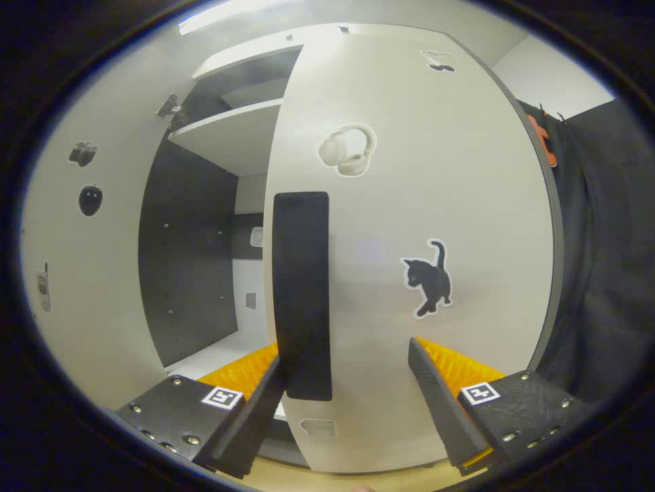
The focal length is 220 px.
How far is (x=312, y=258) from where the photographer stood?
0.11m

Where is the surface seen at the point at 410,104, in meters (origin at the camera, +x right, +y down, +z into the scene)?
(0.067, -0.139, 0.139)

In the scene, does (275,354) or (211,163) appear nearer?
(275,354)

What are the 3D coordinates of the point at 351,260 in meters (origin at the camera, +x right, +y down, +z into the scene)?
(0.016, 0.010, 0.141)

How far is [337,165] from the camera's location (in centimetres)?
14.5

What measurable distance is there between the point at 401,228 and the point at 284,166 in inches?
3.90

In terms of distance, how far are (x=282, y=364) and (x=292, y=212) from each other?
0.10m

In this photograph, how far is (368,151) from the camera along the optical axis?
0.468ft

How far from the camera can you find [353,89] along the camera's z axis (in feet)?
0.48

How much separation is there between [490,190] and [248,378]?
0.21 meters

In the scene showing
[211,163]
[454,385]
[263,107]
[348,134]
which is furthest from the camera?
[211,163]

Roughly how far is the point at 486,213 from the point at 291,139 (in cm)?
16.3

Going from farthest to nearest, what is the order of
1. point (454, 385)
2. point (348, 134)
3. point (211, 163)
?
point (211, 163), point (348, 134), point (454, 385)

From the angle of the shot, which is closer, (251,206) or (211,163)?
(211,163)

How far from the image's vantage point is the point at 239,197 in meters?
0.50

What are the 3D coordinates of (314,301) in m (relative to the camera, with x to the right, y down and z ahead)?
(-0.007, 0.034, 0.113)

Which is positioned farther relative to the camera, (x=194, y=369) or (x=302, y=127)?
(x=194, y=369)

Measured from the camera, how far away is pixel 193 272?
357 millimetres

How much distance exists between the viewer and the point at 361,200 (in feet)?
0.47

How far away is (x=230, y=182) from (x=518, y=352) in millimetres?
615

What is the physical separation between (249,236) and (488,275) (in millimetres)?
469

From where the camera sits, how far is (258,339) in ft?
1.42

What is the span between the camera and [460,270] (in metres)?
0.13
